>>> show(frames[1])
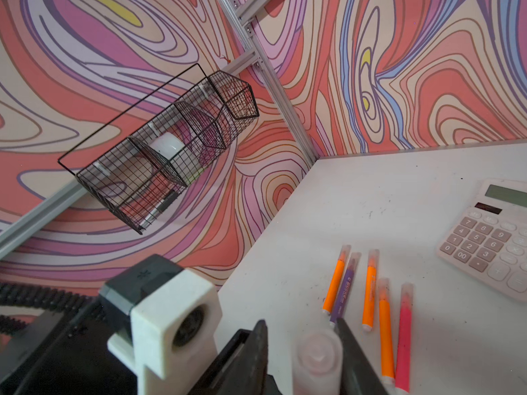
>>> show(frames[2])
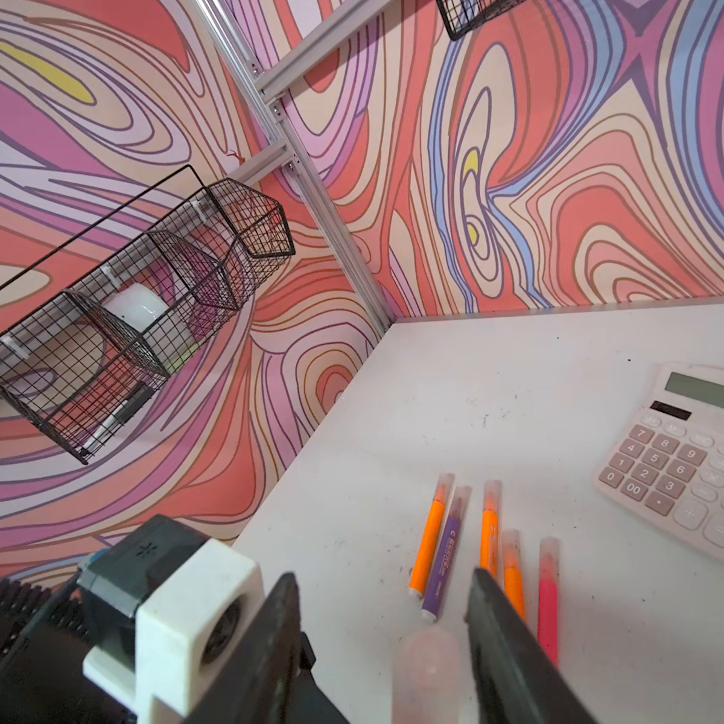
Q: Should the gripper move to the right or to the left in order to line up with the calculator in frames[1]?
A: right
